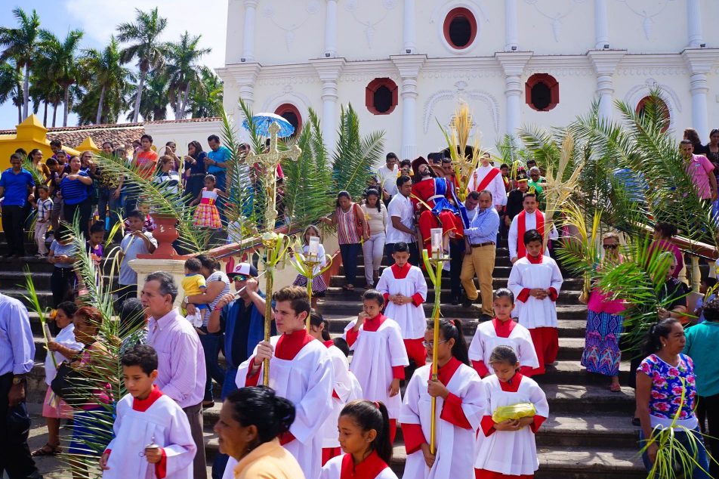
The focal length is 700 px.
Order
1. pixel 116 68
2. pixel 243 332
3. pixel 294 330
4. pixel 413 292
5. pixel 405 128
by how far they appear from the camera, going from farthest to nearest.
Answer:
pixel 116 68 > pixel 405 128 > pixel 413 292 > pixel 243 332 > pixel 294 330

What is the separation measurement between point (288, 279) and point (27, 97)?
4662 cm

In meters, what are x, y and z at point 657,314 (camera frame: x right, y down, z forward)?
(2.77, 0.70, 6.44)

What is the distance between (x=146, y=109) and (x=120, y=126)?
22382 mm

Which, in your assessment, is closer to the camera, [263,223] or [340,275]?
[263,223]

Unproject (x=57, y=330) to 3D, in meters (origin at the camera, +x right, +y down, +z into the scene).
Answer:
(-4.16, 1.25, 9.63)

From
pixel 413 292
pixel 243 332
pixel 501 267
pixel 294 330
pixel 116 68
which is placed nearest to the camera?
pixel 294 330

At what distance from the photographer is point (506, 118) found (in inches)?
1023

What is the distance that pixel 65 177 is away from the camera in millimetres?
12657

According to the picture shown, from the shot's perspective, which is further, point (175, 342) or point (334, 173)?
point (334, 173)

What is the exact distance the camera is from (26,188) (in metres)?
13.5

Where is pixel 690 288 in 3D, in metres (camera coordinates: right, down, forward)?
(4.17, 0.61, 8.71)

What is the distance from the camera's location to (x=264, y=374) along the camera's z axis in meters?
5.14

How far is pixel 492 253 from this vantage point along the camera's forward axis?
1049 centimetres

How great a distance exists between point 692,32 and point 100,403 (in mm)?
26020

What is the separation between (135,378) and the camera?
4.59 metres

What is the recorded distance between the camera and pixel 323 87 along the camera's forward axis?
26.9 m

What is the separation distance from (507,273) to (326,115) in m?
15.9

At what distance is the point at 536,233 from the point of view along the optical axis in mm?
9150

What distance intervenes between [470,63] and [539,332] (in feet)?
63.2

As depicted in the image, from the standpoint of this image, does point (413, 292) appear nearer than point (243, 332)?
No

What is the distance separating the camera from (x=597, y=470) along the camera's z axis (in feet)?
22.2

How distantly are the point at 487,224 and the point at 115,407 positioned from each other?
6.62m
